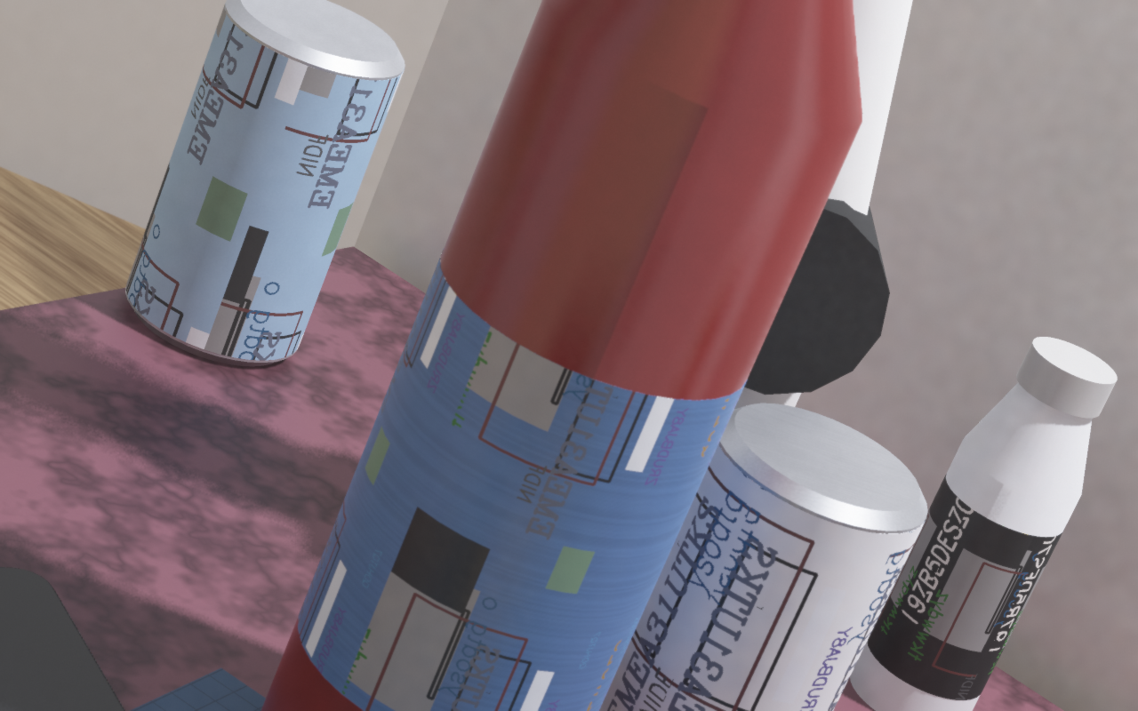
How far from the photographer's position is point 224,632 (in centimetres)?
87.9

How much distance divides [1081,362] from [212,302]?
11.85 inches

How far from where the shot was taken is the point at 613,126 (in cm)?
72.2

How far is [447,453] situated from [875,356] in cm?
36.3

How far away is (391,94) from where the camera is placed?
102.4 cm

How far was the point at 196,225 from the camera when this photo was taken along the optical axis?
1.02 m

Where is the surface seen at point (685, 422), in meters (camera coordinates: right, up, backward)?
(0.030, -0.017, -0.758)

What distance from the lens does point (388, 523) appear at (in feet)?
2.55

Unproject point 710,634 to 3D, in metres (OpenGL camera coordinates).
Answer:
(0.040, -0.079, -0.837)

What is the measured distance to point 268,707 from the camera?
0.82 metres

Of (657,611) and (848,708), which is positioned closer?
(657,611)

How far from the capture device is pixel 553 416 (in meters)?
0.75

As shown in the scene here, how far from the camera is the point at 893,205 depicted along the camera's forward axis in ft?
3.54

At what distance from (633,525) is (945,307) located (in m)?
0.34

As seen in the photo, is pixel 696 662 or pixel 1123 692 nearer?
pixel 696 662

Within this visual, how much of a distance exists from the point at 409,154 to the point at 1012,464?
0.34 metres

